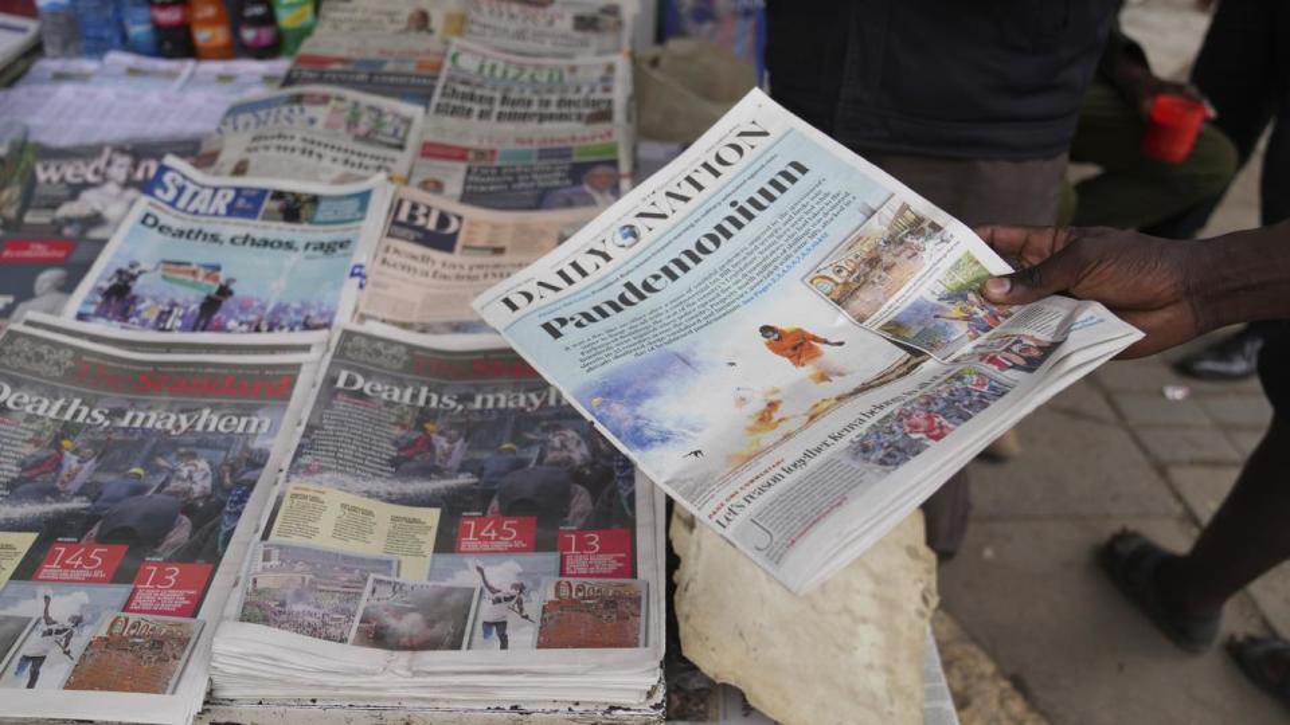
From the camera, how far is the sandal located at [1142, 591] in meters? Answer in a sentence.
The estimated depth of the sandal located at [1142, 591] from the camera is 1.93m.
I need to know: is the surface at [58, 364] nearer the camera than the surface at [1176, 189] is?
yes
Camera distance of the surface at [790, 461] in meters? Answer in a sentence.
By my estimate, the surface at [790, 461] is 1.16m from the camera.
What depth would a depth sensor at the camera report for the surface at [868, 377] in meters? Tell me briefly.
The surface at [868, 377] lies at roughly 1.22m from the camera.
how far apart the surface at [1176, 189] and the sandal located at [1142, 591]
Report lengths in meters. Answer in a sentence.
The distance separating the surface at [1176, 189] and the sandal located at [1142, 591] is roughly 0.69m.
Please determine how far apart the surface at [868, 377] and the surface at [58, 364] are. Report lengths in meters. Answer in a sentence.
Going straight from the surface at [868, 377] to the surface at [58, 364] covers 0.91m.
